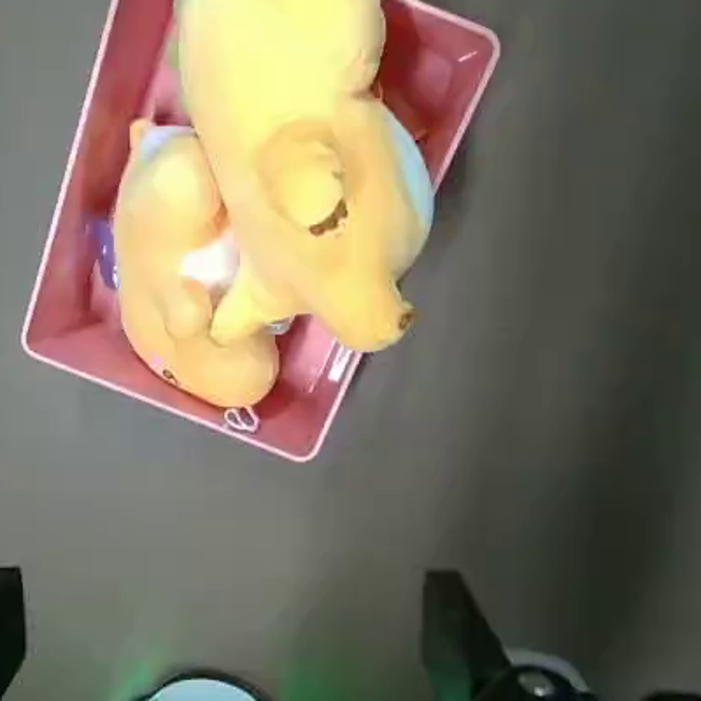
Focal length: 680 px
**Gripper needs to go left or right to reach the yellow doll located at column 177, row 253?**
left

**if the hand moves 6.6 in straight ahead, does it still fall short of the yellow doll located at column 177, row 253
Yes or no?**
yes

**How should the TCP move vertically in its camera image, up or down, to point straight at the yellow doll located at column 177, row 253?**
up

